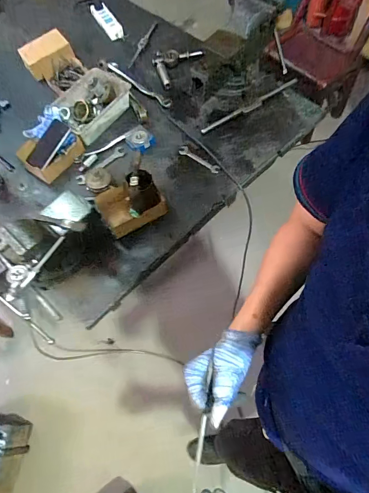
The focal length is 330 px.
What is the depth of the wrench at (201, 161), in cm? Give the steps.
Opposite edges: (179, 148), (220, 171)
Real size parallel to the image plane ~ 14.1 cm
Size in pixels = sqrt((220 - 179)**2 + (171 - 148)**2) = 47 px
Distance = focal length * real size / size in pixels = 330 * 14.1 / 47 = 99.0 cm
